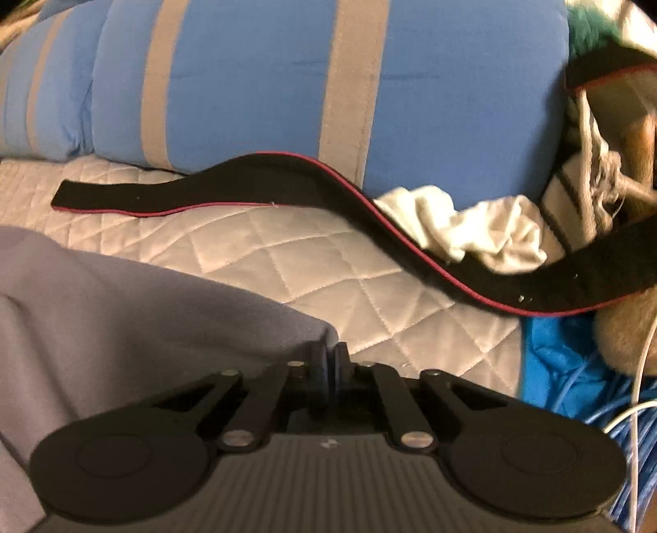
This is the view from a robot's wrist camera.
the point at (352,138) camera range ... 23 cm
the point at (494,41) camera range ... 16 cm
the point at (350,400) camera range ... 10 cm
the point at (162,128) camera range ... 27 cm
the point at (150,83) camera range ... 25 cm
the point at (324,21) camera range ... 18 cm
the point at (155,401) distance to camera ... 7 cm
